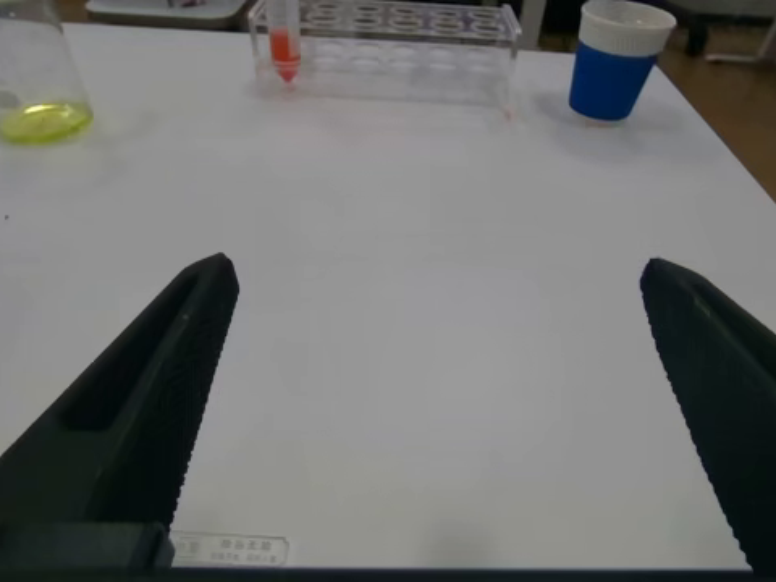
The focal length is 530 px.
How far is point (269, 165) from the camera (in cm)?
41.7
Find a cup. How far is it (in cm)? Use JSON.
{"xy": [624, 26], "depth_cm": 42.6}
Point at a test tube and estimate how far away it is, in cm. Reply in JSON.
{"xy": [286, 46], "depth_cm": 47.2}
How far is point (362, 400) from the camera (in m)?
0.26
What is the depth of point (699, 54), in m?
2.73
